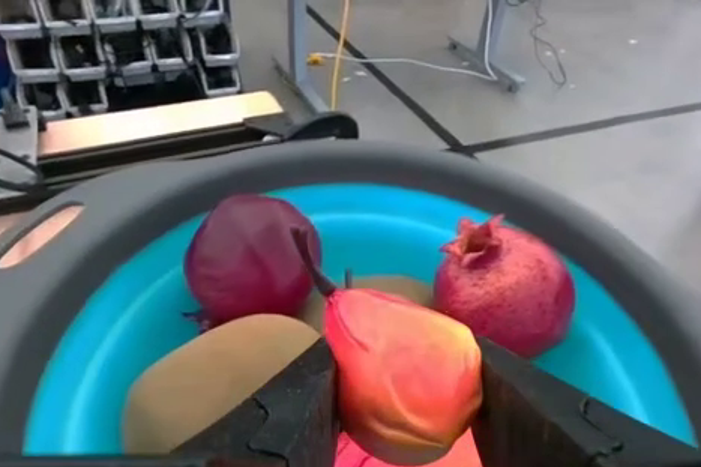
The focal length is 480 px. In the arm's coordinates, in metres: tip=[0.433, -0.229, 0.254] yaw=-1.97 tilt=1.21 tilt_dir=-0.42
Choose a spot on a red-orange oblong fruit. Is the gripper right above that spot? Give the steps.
Red-orange oblong fruit: pixel (401, 368)
Going straight down, the gripper lands at: (397, 351)
Error right in the image ≈ -0.003 m
Error up in the image ≈ -0.016 m
Image right, in the arm's axes = (cos(yaw), sin(yaw)) = (cos(-1.97), sin(-1.97)) = (-0.389, -0.921)
Image up, in the arm's axes = (-sin(yaw), cos(yaw)) = (0.921, -0.389)
Move = error right × image right + error up × image up = -0.003 × (-0.389, -0.921) + (-0.016) × (0.921, -0.389) = (-0.014, 0.009) m
Target = tip + move = (0.433, -0.229) + (-0.014, 0.009) = (0.419, -0.220) m
Distance to move = √((-0.014)² + 0.009²) = 0.017 m
Lined up (within 0.02 m)? 0.017 < 0.02, so yes
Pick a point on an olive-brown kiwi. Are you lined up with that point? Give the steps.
Olive-brown kiwi: pixel (209, 389)
Going straight down, the gripper lands at: (397, 351)
Error right in the image ≈ -0.047 m
Error up in the image ≈ 0.004 m
Image right, in the arm's axes = (cos(yaw), sin(yaw)) = (cos(-1.97), sin(-1.97)) = (-0.389, -0.921)
Image up, in the arm's axes = (-sin(yaw), cos(yaw)) = (0.921, -0.389)
Move = error right × image right + error up × image up = -0.047 × (-0.389, -0.921) + 0.004 × (0.921, -0.389) = (0.022, 0.042) m
Target = tip + move = (0.433, -0.229) + (0.022, 0.042) = (0.455, -0.187) m
Distance to move = √(0.022² + 0.042²) = 0.047 m
Lined up (within 0.02 m)? 0.047 ≥ 0.02, so no
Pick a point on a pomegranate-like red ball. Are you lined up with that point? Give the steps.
Pomegranate-like red ball: pixel (502, 284)
Going straight down, the gripper lands at: (397, 351)
Error right in the image ≈ 0.037 m
Error up in the image ≈ 0.039 m
Image right, in the arm's axes = (cos(yaw), sin(yaw)) = (cos(-1.97), sin(-1.97)) = (-0.389, -0.921)
Image up, in the arm's axes = (-sin(yaw), cos(yaw)) = (0.921, -0.389)
Move = error right × image right + error up × image up = 0.037 × (-0.389, -0.921) + 0.039 × (0.921, -0.389) = (0.022, -0.049) m
Target = tip + move = (0.433, -0.229) + (0.022, -0.049) = (0.455, -0.278) m
Distance to move = √(0.022² + (-0.049)²) = 0.054 m
Lined up (within 0.02 m)? 0.054 ≥ 0.02, so no
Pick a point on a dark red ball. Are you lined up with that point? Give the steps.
Dark red ball: pixel (245, 257)
Going straight down, the gripper lands at: (397, 351)
Error right in the image ≈ -0.043 m
Error up in the image ≈ 0.046 m
Image right, in the arm's axes = (cos(yaw), sin(yaw)) = (cos(-1.97), sin(-1.97)) = (-0.389, -0.921)
Image up, in the arm's axes = (-sin(yaw), cos(yaw)) = (0.921, -0.389)
Move = error right × image right + error up × image up = -0.043 × (-0.389, -0.921) + 0.046 × (0.921, -0.389) = (0.059, 0.022) m
Target = tip + move = (0.433, -0.229) + (0.059, 0.022) = (0.492, -0.207) m
Distance to move = √(0.059² + 0.022²) = 0.063 m
Lined up (within 0.02 m)? 0.063 ≥ 0.02, so no
